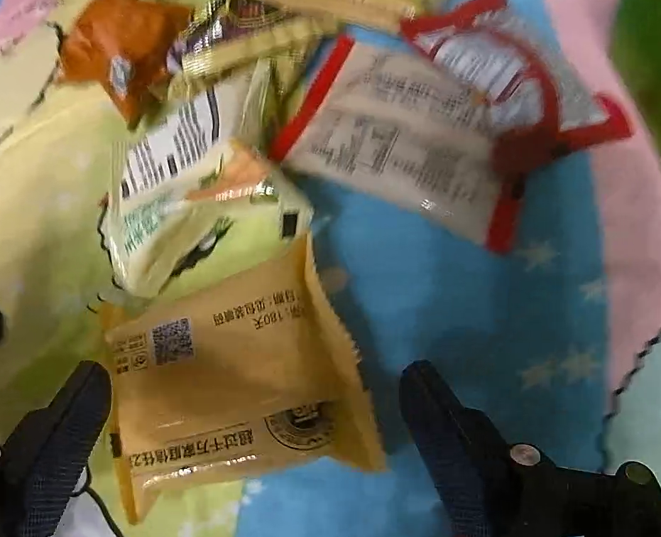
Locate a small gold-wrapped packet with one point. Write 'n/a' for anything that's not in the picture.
(x=239, y=38)
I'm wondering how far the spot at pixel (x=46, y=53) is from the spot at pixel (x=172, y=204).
235 mm
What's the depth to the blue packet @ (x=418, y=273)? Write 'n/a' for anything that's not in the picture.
n/a
